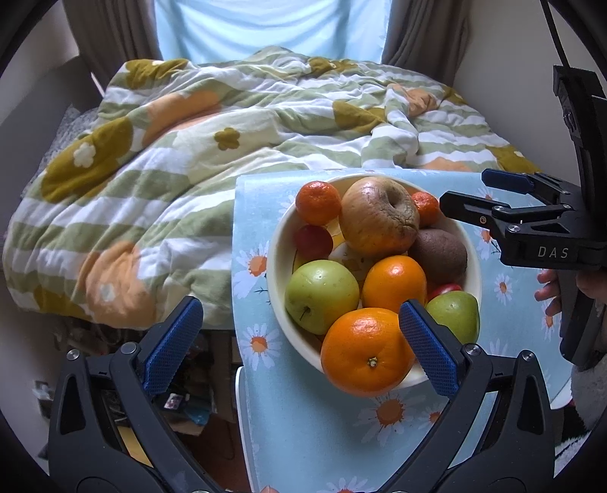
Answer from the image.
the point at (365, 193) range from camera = 17 cm
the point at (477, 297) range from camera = 16 cm
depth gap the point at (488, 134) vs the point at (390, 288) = 49 cm
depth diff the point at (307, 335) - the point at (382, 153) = -29 cm
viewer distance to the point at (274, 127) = 57 cm
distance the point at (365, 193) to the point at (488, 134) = 89 cm
